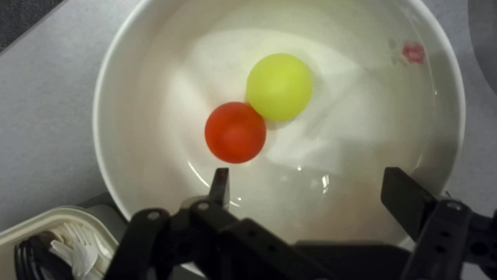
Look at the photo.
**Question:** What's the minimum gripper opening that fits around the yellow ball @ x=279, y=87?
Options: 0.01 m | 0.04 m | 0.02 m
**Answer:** 0.04 m

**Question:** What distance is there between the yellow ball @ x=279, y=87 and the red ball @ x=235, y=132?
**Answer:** 0.04 m

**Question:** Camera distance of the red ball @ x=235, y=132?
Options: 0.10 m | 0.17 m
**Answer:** 0.17 m

